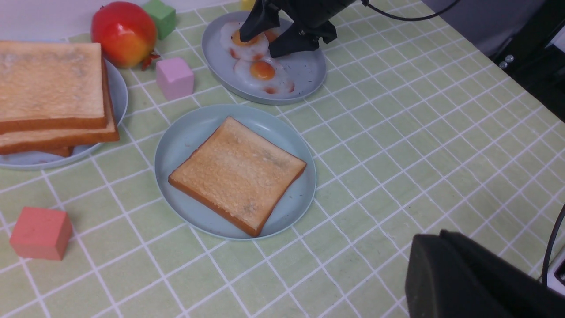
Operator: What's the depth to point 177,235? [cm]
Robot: about 42.6 cm
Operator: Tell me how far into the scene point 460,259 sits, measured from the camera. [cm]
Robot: about 9.9 cm
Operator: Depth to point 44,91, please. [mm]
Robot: about 413 mm
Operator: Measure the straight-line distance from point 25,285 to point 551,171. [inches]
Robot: about 30.0 in
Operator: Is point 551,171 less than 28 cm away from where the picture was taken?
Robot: no
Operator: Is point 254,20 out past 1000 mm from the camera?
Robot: no
